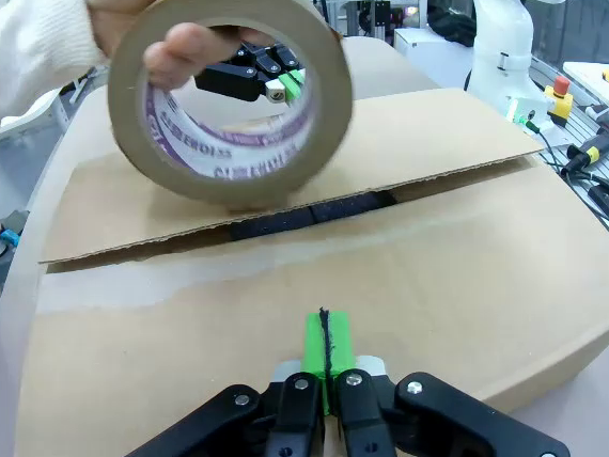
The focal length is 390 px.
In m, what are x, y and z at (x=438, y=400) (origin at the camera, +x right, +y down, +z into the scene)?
(0.034, 0.044, 0.088)

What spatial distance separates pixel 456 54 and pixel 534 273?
1.998 m

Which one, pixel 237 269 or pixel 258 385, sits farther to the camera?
pixel 237 269

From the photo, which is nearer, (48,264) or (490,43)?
(48,264)

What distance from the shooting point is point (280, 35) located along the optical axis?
141mm

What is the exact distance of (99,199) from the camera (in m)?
0.236

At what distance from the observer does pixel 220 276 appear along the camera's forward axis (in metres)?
0.184

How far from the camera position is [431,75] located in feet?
6.113

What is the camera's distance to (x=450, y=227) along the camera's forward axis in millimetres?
198

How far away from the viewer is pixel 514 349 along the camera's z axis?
147 mm

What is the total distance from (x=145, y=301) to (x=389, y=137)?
19.2cm

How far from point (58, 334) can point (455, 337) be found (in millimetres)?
187

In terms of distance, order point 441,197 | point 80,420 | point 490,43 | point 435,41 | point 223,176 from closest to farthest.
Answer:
point 80,420
point 223,176
point 441,197
point 490,43
point 435,41

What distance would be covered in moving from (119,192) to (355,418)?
0.218m

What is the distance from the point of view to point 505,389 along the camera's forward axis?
0.449ft

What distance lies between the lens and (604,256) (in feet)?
0.569

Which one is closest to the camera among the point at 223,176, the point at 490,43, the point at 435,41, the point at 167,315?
the point at 167,315

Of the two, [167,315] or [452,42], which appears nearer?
[167,315]

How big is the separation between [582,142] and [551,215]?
0.696 metres

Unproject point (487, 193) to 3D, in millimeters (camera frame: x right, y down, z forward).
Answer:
(111, -21, 216)

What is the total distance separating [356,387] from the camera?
0.318ft

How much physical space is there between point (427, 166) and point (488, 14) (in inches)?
20.73

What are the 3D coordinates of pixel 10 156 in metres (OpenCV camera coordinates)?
(-2.189, -0.535, 2.263)
